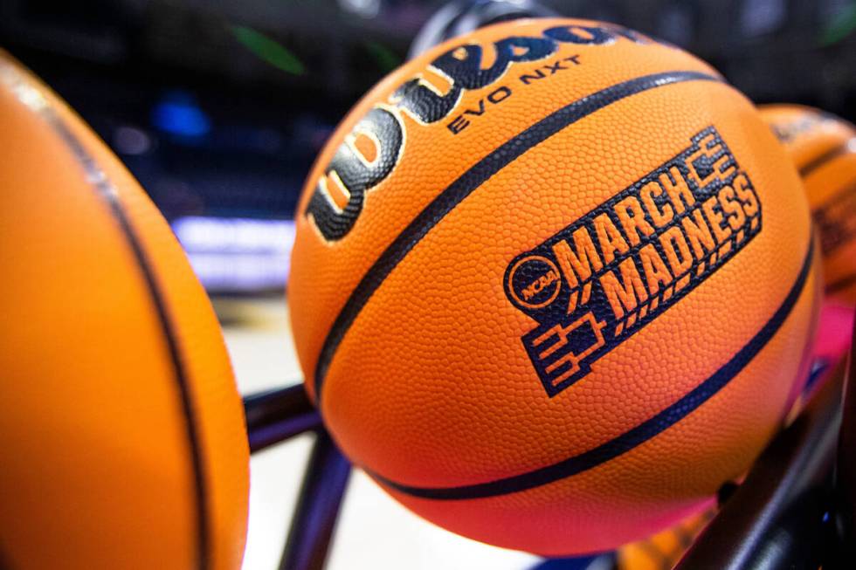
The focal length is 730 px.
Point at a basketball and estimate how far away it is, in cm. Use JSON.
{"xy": [555, 285], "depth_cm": 30.4}
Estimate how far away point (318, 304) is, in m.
0.363
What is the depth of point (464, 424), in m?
0.319
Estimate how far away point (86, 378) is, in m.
0.225
